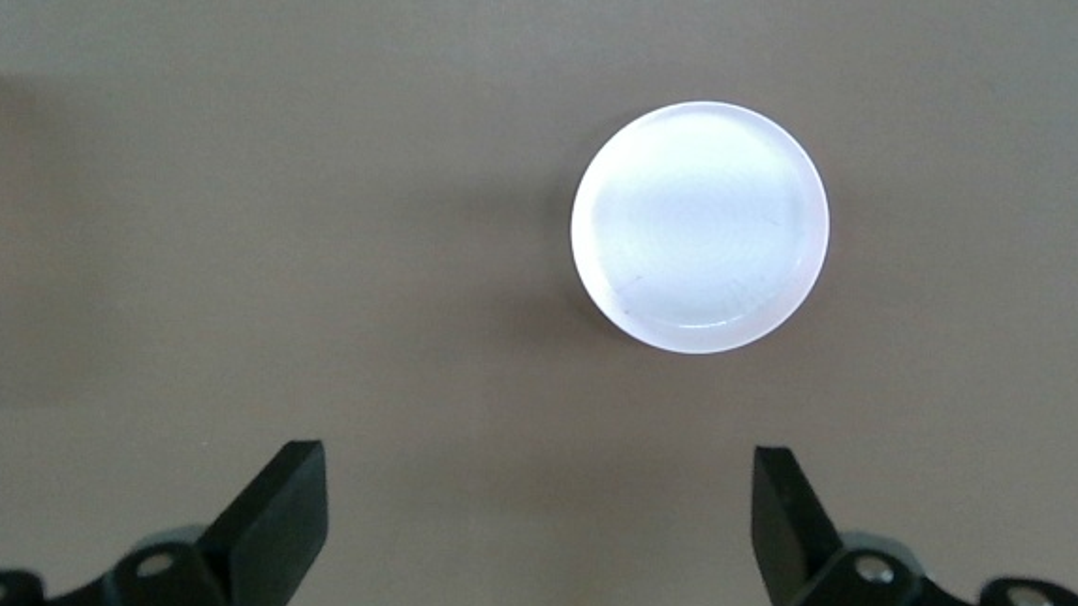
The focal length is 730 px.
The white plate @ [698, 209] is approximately 19 cm in width.
